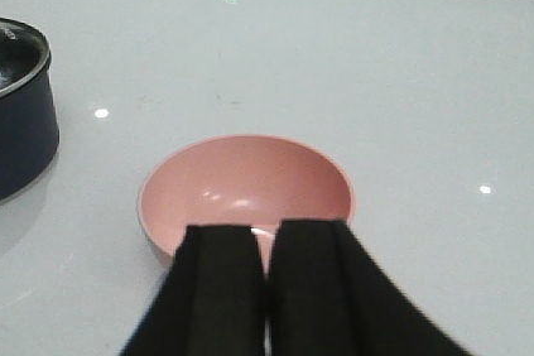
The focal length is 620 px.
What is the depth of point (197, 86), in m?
0.624
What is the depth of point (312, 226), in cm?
10.8
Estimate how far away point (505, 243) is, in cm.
43.0
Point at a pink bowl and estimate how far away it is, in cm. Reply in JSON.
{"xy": [256, 182], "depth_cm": 44.1}
